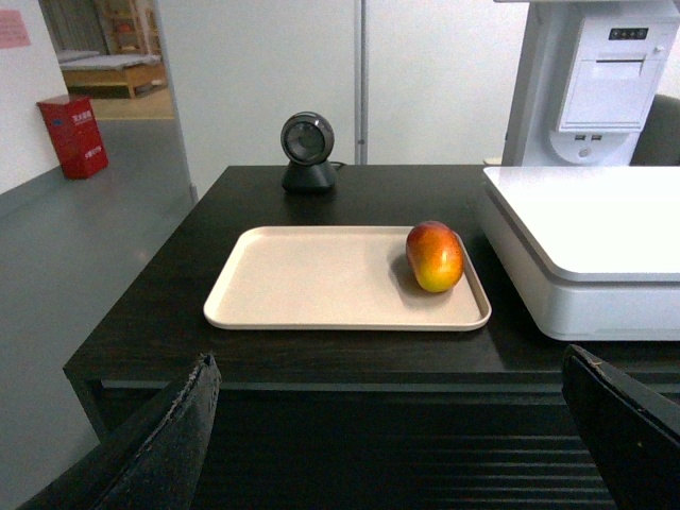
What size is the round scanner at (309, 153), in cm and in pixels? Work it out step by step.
True size ≈ 13.3 cm
Endpoints: (308, 111), (310, 191)
Apparent size = sqrt((310 - 308)^2 + (191 - 111)^2) = 80 px
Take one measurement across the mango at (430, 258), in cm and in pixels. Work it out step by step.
True size ≈ 6.1 cm
Endpoints: (411, 267), (460, 245)
Apparent size = sqrt((460 - 411)^2 + (267 - 245)^2) = 54 px
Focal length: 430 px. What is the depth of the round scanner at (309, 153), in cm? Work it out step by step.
Distance from the camera = focal length * true size / apparent size = 430 * 13.3 / 80 = 71.5 cm
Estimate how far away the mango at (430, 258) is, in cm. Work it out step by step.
Distance from the camera = focal length * true size / apparent size = 430 * 6.1 / 54 = 48.6 cm
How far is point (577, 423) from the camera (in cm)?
9.2
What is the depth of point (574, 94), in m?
0.583
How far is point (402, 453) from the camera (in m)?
0.424
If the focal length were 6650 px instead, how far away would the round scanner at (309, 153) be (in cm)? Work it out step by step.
Distance from the camera = focal length * true size / apparent size = 6650 * 13.3 / 80 = 1105.6 cm
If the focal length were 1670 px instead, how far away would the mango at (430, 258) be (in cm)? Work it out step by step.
Distance from the camera = focal length * true size / apparent size = 1670 * 6.1 / 54 = 188.6 cm
